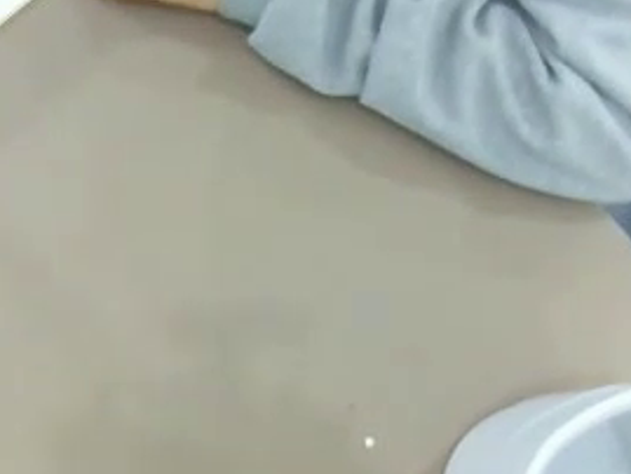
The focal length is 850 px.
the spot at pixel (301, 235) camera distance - 514 mm
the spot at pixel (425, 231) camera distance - 524 mm
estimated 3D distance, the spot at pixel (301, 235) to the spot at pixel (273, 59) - 109 mm
